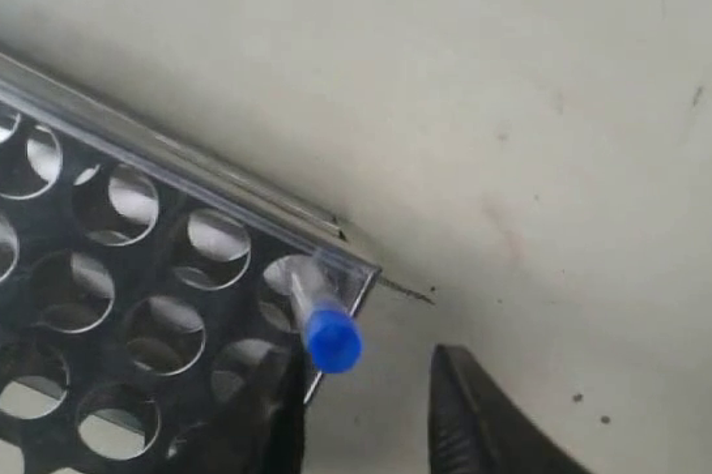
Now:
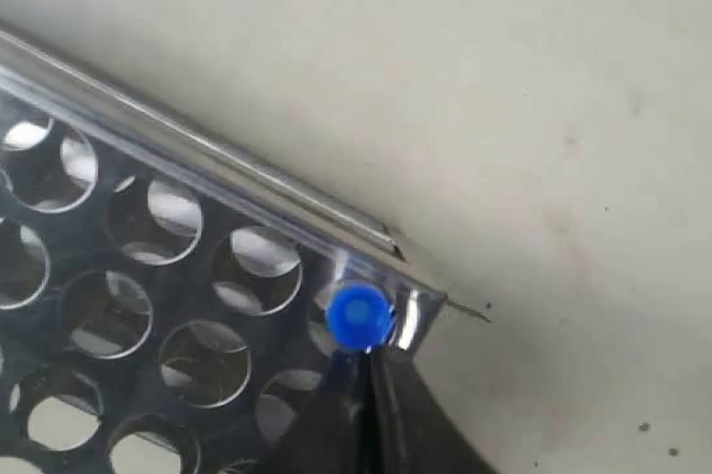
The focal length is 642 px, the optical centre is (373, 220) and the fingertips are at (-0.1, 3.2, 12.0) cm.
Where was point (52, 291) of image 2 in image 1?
[21, 272]
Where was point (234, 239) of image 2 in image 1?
[190, 223]
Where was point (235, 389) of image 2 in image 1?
[192, 357]
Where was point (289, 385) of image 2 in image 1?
[239, 360]
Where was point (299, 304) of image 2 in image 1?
[249, 280]
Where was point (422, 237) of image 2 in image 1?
[369, 226]
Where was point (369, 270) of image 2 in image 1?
[313, 249]
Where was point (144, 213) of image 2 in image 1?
[106, 204]
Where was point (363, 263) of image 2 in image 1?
[307, 242]
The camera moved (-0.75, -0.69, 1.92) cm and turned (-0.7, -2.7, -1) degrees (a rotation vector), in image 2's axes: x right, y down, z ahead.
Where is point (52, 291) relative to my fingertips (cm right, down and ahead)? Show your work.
Same point in image 1: (21, 272)
Lens distortion: small
Without the rotation = (21, 272) rotated by (0.7, 2.7, 1) degrees = (59, 257)
Shift in y = 257 − 291 = -34 px
Pixels from centre = 257 − 220 = 37 px
Depth = (focal length × move down − pixels from centre × move ahead) ÷ shift = (642 × (-0.69) − 37 × 1.92) ÷ (-34) = (-442.98 − 71.04) ÷ (-34) = -514.02 ÷ (-34) = 15.1 cm
Right of the camera ≈ -7.4 cm
Down from the camera ≈ 1.7 cm
From the fingertips = (right, down, depth) − fingertips = (-7.4, 1.7, 15.1) − (-0.1, 3.2, 12.0) = (-7.3, -1.5, 3.1) cm
Is that point where the fingertips would close? no
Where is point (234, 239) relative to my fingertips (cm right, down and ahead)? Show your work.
Same point in image 1: (190, 223)
Lens distortion: small
Without the rotation = (190, 223) rotated by (0.7, 2.7, 1) degrees = (222, 212)
Shift in y = 212 − 239 = -27 px
Pixels from centre = 212 − 220 = -8 px
Depth = (focal length × move down − pixels from centre × move ahead) ÷ shift = (642 × (-0.69) − (-8) × 1.92) ÷ (-27) = (-442.98 − (-15.36)) ÷ (-27) = -427.62 ÷ (-27) = 15.8 cm
Right of the camera = (x − centre x) × depth ÷ focal length = (234 − 373) × 15.8 ÷ 642 = -3.4 cm
Down from the camera = (y − centre y) × depth ÷ focal length = (239 − 220) × 15.8 ÷ 642 = 0.5 cm
From the fingertips = (right, down, depth) − fingertips = (-3.4, 0.5, 15.8) − (-0.1, 3.2, 12.0) = (-3.3, -2.7, 3.8) cm
Is that point where the fingertips would close? no
